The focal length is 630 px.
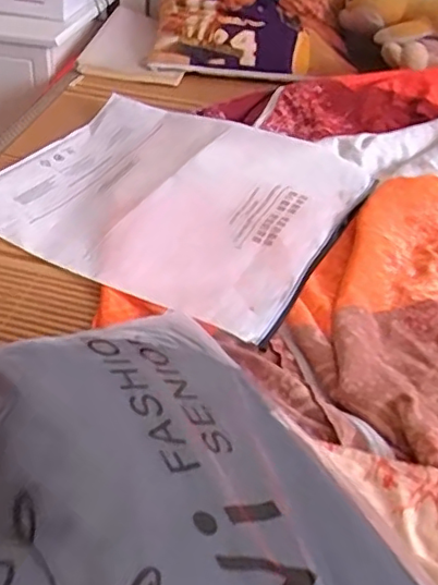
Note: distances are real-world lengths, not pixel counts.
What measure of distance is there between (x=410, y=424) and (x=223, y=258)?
0.249 meters

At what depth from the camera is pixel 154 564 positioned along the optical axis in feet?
0.833

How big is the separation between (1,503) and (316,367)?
350mm

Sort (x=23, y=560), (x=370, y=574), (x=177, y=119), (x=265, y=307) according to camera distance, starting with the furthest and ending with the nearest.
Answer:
(x=177, y=119), (x=265, y=307), (x=370, y=574), (x=23, y=560)

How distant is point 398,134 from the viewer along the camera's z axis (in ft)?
2.730

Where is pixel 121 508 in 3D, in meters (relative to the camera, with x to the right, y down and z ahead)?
(-0.040, 0.086, 0.266)

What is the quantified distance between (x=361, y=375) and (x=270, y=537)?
25.2cm

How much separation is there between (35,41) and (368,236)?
0.742m

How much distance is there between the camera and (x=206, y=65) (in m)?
1.068

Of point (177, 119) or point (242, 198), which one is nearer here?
point (242, 198)

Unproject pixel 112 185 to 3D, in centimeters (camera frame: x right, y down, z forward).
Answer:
(-13.2, -13.3, 77.2)

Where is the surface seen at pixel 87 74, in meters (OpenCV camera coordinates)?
(-0.231, -0.384, 1.070)

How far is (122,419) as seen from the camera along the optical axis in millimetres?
312

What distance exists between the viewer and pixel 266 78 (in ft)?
3.477

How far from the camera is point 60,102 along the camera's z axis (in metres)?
1.015

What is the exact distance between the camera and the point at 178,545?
10.53 inches

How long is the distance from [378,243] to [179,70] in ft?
1.802

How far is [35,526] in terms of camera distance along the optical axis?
0.803ft

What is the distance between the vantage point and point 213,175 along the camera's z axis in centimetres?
75.6

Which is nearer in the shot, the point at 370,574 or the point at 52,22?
the point at 370,574

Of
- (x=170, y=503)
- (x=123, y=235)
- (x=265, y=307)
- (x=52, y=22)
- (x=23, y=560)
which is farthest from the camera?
(x=52, y=22)

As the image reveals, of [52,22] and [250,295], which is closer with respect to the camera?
[250,295]

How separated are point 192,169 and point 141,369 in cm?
45.7
